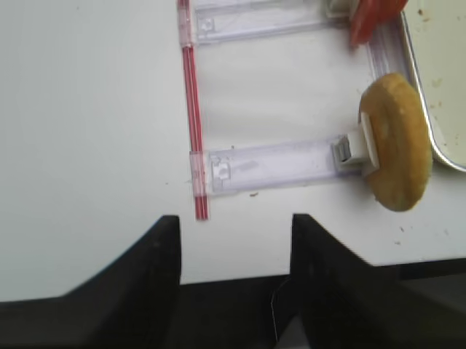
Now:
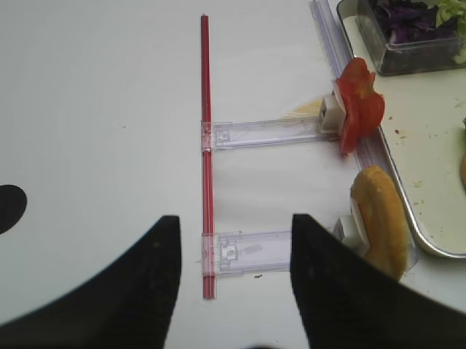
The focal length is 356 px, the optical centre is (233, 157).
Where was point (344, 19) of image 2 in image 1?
out of view
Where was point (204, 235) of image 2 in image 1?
[192, 153]
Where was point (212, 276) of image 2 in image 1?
[204, 197]
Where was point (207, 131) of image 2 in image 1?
[186, 20]
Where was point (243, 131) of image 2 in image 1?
[231, 18]
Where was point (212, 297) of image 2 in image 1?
[206, 218]
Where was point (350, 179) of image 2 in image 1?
[360, 79]
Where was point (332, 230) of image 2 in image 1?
[335, 144]
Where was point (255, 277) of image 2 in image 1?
[250, 195]
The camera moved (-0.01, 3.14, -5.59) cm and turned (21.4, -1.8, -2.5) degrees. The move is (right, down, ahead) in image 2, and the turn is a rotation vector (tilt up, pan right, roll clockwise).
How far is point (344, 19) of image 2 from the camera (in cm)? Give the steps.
Match in image 1: out of view, so can't triangulate
Estimated depth ≈ 49.9 cm
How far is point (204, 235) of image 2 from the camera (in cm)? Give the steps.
Match in image 1: (192, 153)
Lens distortion: small
With the camera's turn undone = (192, 153) rotated by (-21.4, 1.8, 2.5) degrees = (198, 290)
Disparity in y = 290 − 235 = 55 px
Pixels from centre = 290 − 157 = 133 px
Depth = (focal length × move down − pixels from centre × move ahead) / disparity = (356 × 3.14 − 133 × (-5.59)) / 55 = (1117.84 − (-743.47)) / 55 = 1861.31 / 55 = 33.8 cm
